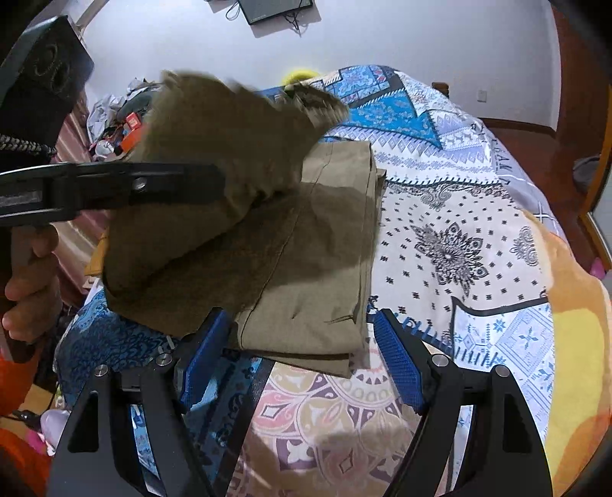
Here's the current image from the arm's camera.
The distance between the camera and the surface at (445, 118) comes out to 35 centimetres.
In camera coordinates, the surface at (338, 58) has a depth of 106 centimetres.
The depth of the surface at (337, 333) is 11 centimetres.
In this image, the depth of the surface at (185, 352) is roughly 8 centimetres.
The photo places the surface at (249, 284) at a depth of 14 centimetres.
